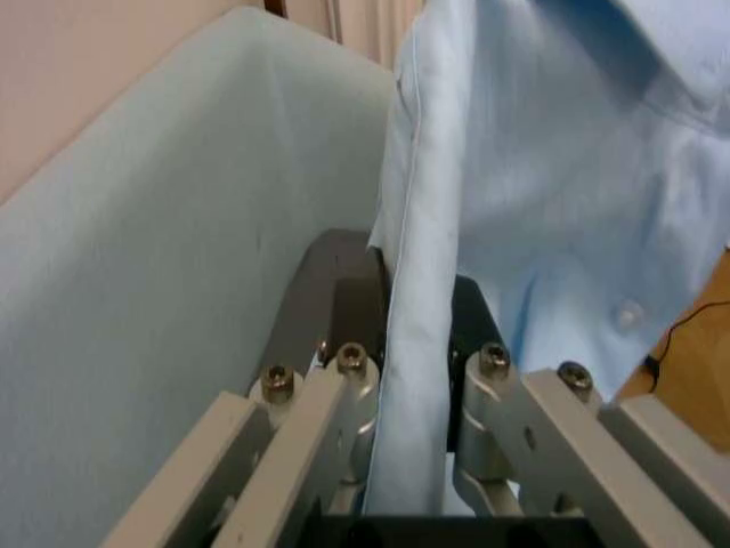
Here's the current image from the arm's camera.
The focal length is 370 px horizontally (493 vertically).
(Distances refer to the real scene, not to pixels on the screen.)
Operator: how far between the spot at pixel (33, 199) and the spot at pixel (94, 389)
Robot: 17.3 centimetres.
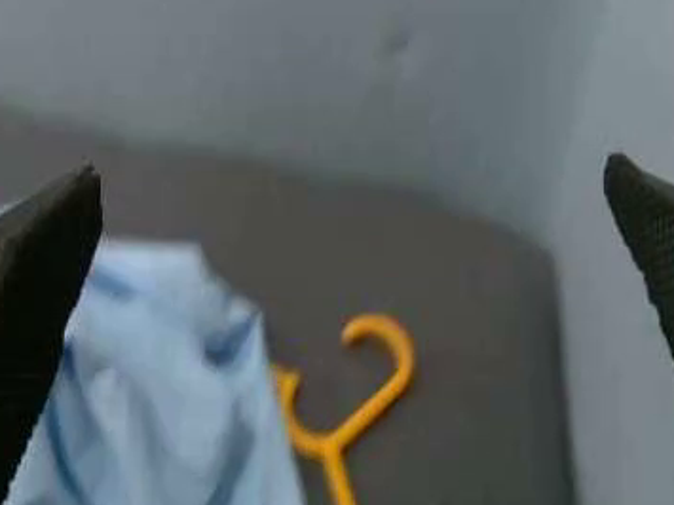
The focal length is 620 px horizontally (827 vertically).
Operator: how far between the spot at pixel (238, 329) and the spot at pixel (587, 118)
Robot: 32.0 centimetres.
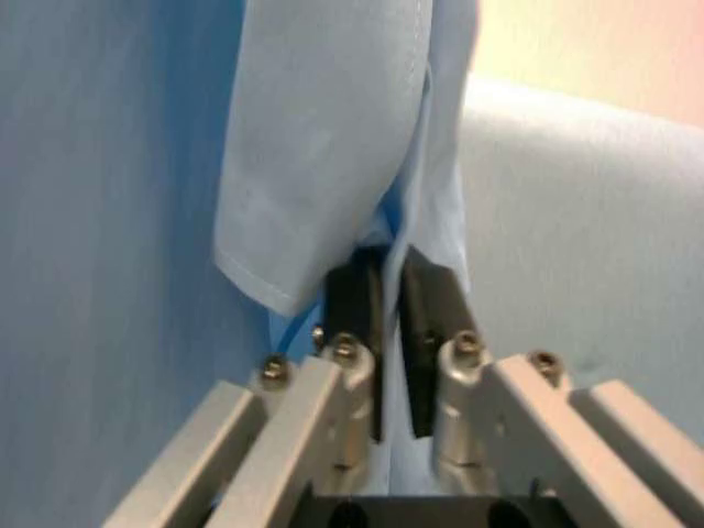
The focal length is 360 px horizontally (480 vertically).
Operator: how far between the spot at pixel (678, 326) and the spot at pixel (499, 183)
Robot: 24.8 centimetres.
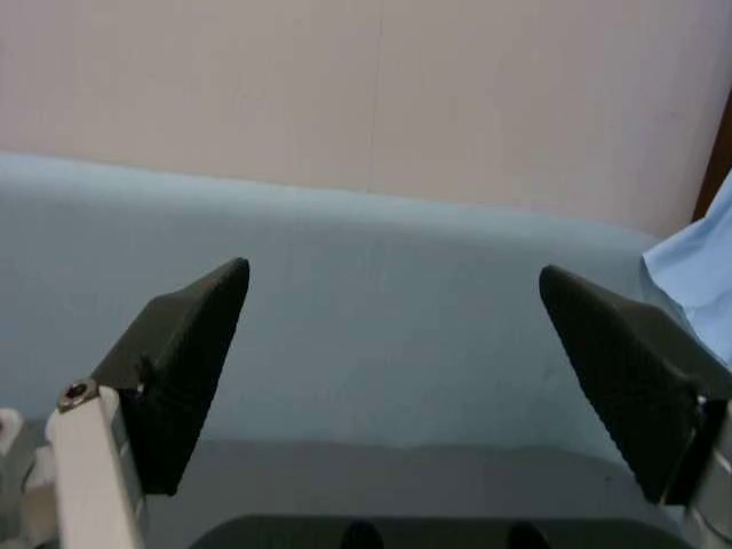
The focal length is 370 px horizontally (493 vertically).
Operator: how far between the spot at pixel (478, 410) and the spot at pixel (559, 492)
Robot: 17.6 centimetres.
